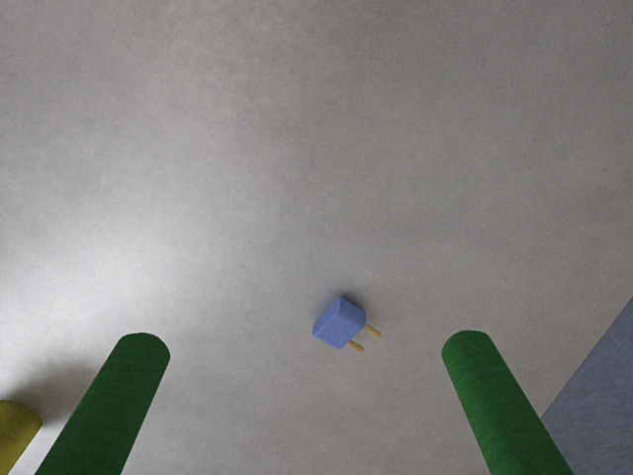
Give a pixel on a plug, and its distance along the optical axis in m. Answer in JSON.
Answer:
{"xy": [341, 325], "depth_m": 0.211}

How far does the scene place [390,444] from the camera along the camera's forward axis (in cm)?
29.5

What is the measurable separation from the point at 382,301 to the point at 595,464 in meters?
2.325

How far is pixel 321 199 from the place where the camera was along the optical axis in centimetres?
18.7

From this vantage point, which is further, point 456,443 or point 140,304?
point 456,443

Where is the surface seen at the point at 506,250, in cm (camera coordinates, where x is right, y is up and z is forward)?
(11.9, -0.8, 19.5)

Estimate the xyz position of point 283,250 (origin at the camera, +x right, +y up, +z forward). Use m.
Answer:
(-0.022, -0.009, 0.205)

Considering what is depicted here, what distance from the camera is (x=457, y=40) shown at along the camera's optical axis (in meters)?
0.146

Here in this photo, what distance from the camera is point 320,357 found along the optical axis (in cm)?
24.8

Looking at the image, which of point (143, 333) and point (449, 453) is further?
point (449, 453)

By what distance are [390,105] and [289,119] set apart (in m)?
0.053

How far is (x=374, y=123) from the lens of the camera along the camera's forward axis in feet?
0.543

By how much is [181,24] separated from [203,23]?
0.035ft

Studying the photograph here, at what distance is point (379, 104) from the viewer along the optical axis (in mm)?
161

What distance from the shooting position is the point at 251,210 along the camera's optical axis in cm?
19.4

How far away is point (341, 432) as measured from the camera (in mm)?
292

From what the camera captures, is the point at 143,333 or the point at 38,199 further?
the point at 38,199

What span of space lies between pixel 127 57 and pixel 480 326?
271 millimetres
